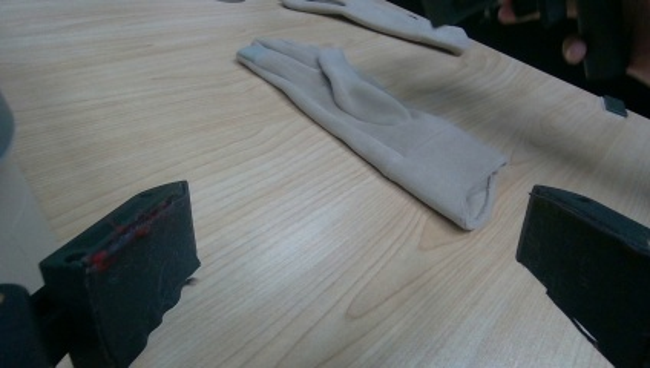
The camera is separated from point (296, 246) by 0.17 m.
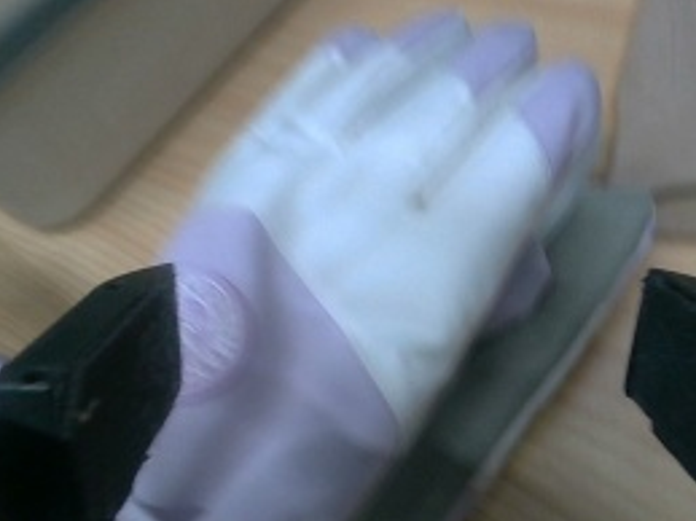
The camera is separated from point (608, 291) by 0.17 m.
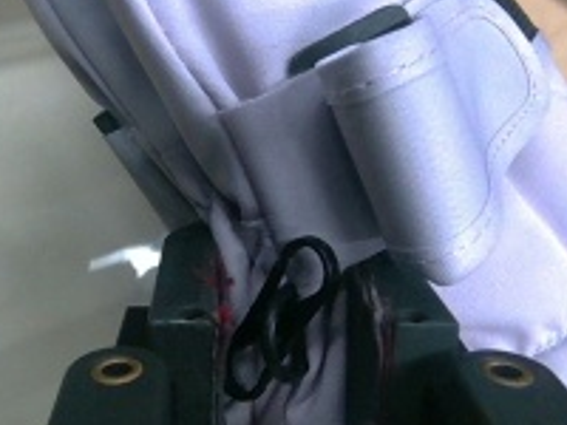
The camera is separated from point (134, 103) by 0.09 m.
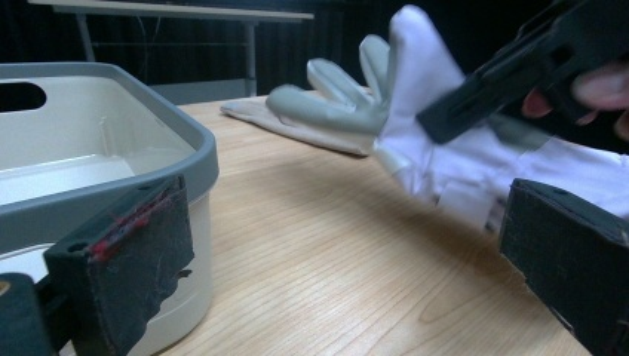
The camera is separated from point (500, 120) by 0.20 m.
